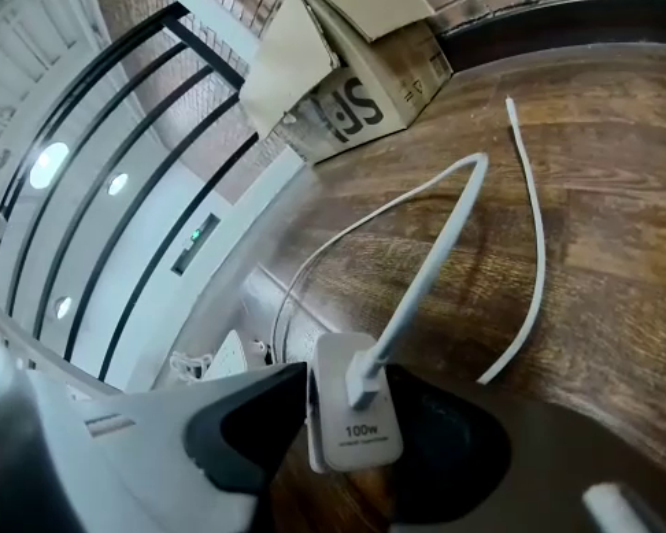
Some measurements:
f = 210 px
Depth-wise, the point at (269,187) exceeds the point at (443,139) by 19.9 inches.
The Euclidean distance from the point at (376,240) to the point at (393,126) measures 10.0 inches.
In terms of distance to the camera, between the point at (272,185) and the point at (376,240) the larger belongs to the point at (272,185).
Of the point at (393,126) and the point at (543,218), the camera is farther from the point at (393,126).
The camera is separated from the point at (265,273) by 13.9 inches.
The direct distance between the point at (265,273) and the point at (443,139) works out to 13.2 inches.
